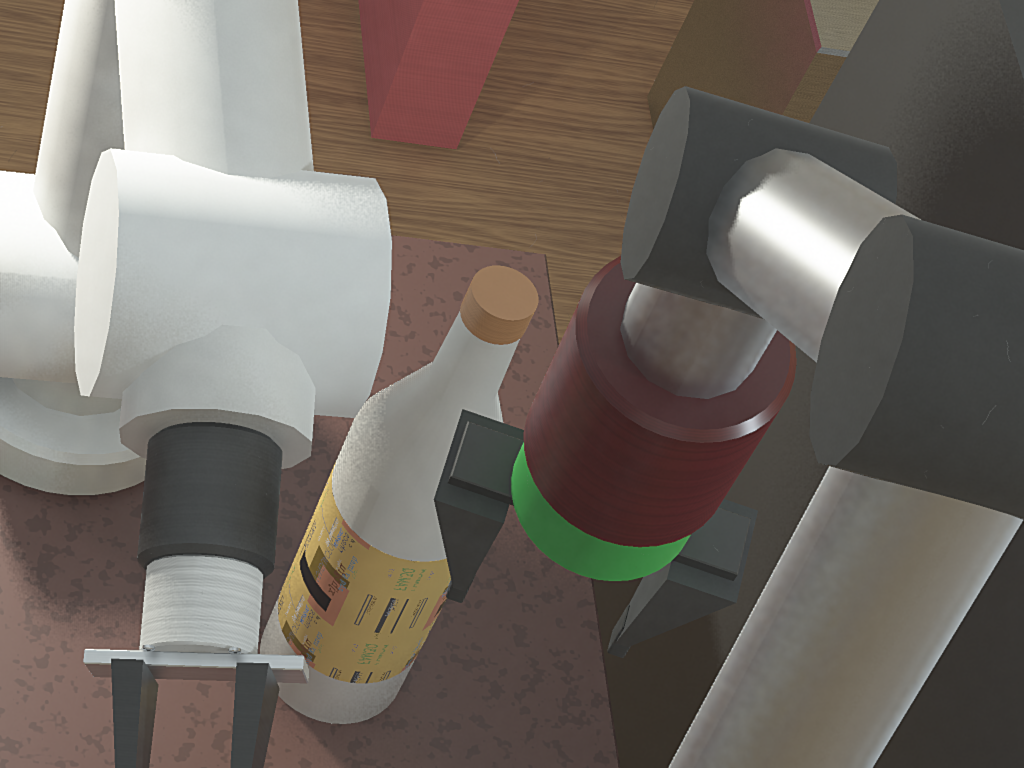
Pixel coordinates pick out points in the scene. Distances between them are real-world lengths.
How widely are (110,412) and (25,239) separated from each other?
0.124m

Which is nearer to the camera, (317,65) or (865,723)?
(865,723)

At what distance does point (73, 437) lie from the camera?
1293 millimetres

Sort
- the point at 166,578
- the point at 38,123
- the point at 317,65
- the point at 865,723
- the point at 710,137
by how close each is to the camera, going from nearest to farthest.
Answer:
1. the point at 865,723
2. the point at 710,137
3. the point at 166,578
4. the point at 38,123
5. the point at 317,65

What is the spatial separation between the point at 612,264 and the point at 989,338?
277 mm

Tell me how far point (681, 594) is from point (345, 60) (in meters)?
1.772

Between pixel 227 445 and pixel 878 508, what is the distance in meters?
0.486

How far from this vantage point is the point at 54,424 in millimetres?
1295

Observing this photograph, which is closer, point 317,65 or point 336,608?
point 336,608

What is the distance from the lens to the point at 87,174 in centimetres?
120.5

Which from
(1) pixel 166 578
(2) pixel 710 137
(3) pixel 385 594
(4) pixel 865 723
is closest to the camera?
(4) pixel 865 723

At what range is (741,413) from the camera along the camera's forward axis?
2.563ft

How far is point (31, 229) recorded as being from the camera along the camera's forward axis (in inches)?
48.24

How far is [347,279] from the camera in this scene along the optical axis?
1.028 meters

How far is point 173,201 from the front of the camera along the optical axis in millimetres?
1015

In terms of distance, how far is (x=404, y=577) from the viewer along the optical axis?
117.6 cm

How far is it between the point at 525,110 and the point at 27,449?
1.411 metres

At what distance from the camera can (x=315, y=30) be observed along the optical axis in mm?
2611

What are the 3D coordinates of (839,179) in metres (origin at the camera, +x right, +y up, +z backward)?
(0.087, 0.054, -0.671)

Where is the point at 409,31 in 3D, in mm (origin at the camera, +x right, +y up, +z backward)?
(-99, 339, -2431)

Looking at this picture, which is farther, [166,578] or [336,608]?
[336,608]

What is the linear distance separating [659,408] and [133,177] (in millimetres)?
324

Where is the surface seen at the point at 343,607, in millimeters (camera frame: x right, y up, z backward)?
(-80, -106, -1203)
